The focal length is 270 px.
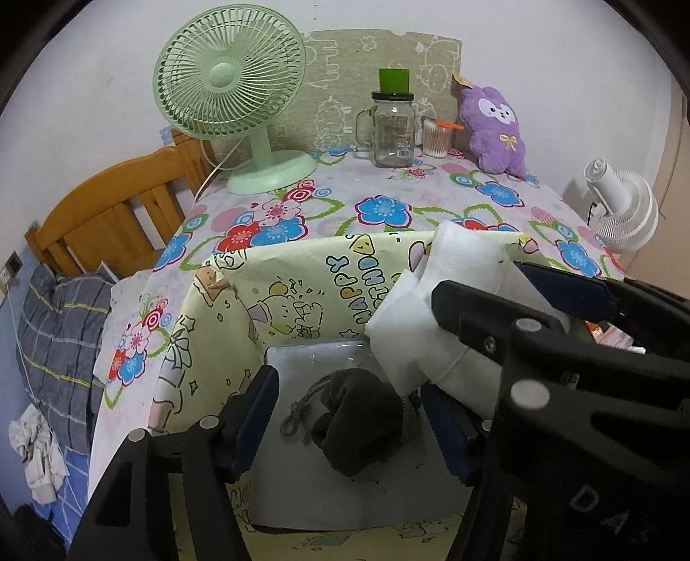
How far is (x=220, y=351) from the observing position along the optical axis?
5.21 inches

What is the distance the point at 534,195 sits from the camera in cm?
37.4

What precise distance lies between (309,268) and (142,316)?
0.244 meters

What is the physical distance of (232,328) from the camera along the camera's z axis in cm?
14.7

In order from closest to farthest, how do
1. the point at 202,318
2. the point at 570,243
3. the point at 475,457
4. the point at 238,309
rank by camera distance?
1. the point at 475,457
2. the point at 202,318
3. the point at 238,309
4. the point at 570,243

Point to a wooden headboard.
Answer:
(107, 216)

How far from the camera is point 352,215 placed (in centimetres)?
33.0

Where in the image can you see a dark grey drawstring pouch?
(358, 427)

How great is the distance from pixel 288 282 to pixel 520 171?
1.757 feet

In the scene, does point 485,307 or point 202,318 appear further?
point 202,318

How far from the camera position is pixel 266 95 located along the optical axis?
0.262 meters

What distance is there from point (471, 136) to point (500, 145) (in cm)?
7.8

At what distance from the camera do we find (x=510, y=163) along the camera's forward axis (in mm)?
406

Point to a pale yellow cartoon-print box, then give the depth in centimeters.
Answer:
(302, 281), 14.8 centimeters

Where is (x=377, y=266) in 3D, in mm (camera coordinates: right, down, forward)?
(16, -19, 143)

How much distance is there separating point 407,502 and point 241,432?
0.120 m

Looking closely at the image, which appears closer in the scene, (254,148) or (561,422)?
(561,422)

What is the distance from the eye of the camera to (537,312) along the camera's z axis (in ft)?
0.197

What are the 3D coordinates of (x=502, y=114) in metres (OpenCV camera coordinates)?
(0.314, -0.381, 0.370)

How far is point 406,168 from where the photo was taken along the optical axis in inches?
16.95
